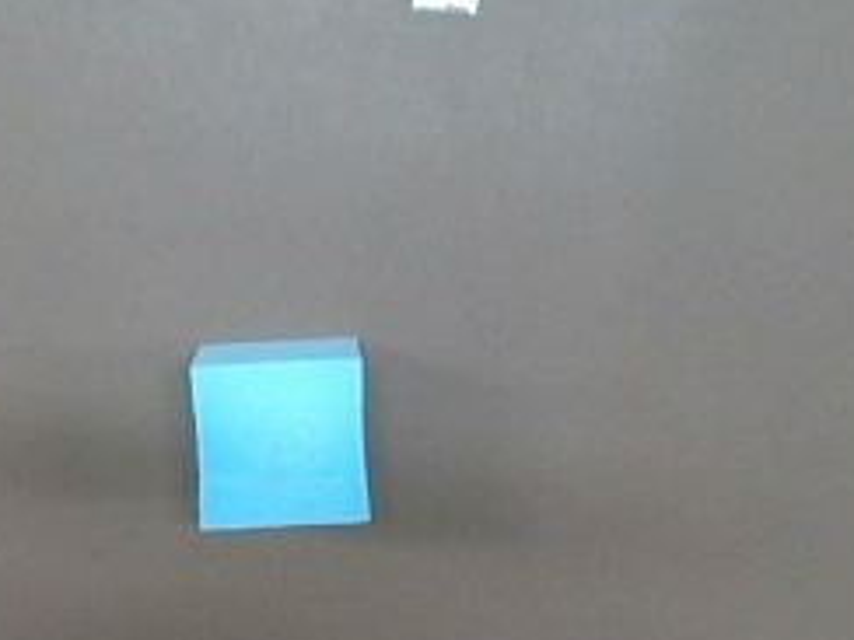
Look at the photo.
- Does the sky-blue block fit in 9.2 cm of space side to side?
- Yes.
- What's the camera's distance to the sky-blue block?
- The depth is 48.3 cm.
